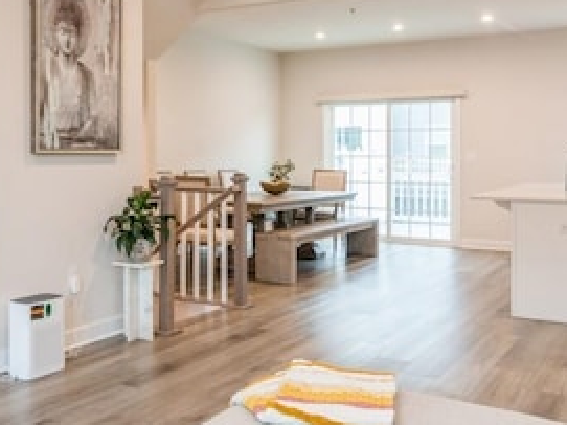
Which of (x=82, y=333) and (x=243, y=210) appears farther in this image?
(x=243, y=210)

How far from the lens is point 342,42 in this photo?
32.4 ft

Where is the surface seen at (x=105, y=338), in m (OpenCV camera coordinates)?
(-1.17, 0.82, 4.59)

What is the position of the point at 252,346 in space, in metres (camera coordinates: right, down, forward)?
(-0.22, 0.84, 4.62)

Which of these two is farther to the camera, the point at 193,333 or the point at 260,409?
the point at 193,333

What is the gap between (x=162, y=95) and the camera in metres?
7.88

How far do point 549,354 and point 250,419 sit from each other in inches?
126

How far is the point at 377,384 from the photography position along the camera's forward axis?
7.36ft

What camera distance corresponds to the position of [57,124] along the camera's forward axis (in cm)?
408

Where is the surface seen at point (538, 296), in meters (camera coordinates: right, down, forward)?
(1.80, 0.58, 5.72)

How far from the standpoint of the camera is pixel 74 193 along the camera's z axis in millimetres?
4305

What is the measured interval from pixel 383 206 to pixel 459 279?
10.2ft

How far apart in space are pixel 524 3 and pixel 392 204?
3.58 metres

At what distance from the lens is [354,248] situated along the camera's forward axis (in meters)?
8.86

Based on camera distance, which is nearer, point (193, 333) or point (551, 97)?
point (193, 333)

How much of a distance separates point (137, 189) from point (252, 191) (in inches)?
139

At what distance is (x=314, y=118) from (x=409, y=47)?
1.64 metres

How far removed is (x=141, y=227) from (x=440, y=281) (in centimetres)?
361

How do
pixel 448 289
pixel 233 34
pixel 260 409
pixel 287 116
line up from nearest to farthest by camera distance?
1. pixel 260 409
2. pixel 448 289
3. pixel 233 34
4. pixel 287 116

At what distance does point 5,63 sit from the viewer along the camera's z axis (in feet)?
12.2

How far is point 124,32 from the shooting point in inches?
183

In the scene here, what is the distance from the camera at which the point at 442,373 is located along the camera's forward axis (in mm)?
4299

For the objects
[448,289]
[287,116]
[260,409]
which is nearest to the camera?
[260,409]
